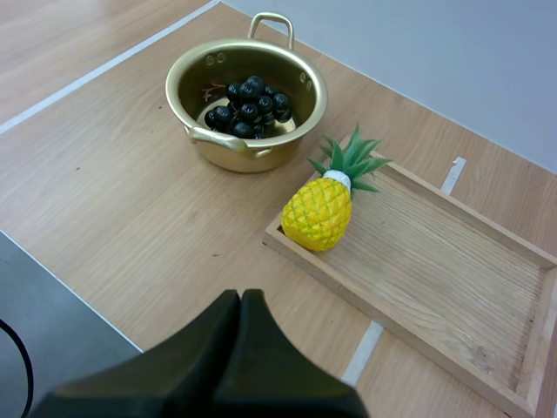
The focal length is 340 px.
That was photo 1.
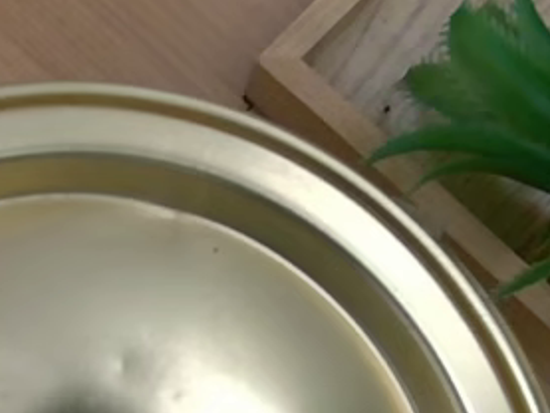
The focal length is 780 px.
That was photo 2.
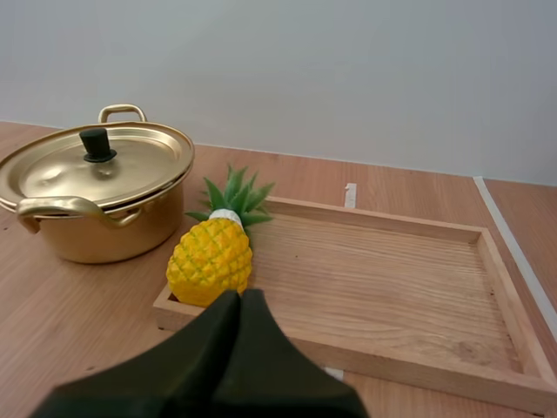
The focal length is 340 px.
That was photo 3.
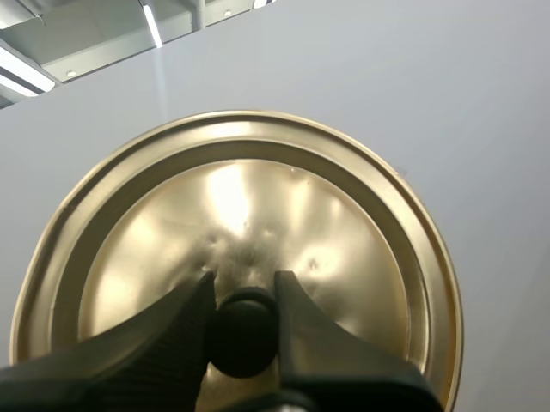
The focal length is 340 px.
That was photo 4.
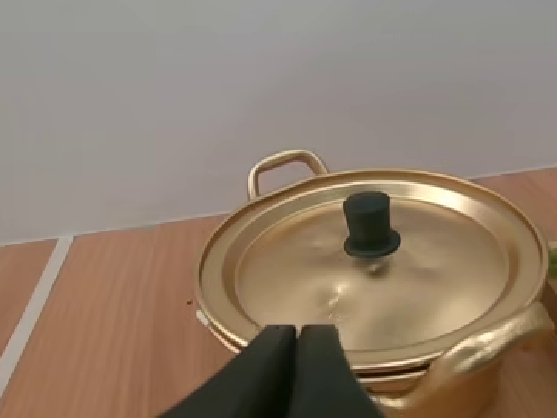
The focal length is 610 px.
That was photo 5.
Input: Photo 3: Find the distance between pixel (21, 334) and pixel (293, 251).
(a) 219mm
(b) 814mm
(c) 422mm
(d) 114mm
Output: (a) 219mm
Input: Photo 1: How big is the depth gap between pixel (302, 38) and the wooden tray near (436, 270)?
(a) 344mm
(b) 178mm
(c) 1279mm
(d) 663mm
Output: (b) 178mm
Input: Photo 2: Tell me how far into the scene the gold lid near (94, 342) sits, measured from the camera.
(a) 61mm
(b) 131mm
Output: (b) 131mm
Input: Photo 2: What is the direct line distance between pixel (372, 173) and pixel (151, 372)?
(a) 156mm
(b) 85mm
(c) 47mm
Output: (b) 85mm
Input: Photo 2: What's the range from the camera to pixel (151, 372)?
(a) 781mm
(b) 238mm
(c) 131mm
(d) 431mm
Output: (c) 131mm
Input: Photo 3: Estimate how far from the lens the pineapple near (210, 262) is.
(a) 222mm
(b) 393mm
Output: (a) 222mm
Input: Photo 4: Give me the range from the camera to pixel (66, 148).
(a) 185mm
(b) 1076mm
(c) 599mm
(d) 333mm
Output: (d) 333mm
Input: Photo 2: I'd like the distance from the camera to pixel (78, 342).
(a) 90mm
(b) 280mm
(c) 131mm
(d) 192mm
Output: (c) 131mm
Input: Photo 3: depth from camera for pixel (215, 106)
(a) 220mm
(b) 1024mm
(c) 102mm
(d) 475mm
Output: (d) 475mm
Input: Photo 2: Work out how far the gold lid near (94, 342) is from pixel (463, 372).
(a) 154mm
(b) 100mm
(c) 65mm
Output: (c) 65mm
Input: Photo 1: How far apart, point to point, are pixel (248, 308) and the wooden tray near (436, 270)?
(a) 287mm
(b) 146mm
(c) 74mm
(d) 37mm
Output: (a) 287mm
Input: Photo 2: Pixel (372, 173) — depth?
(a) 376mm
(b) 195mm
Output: (b) 195mm
